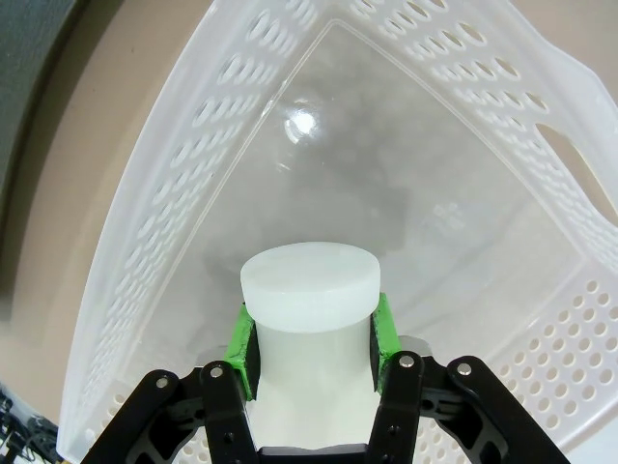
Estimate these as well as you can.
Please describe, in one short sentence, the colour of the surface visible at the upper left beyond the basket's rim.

The surface beyond the rim is beige or tan, with a dark grey area at the corner.

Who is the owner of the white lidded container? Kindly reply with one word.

Unknown

How distant is the point at (222, 437) from the spot at pixel (309, 280)?

Approximately 6.0 cm

What depth does the camera see the point at (354, 172) at?

Approximately 14.2 cm

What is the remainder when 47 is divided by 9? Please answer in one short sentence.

The remainder is 2.

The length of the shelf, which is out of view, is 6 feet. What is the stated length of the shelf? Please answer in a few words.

It is 6 feet.

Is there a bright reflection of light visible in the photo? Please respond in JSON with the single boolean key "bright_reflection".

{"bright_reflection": true}

Depth estimate for the spot at pixel (309, 280), please.

Approximately 12.0 cm

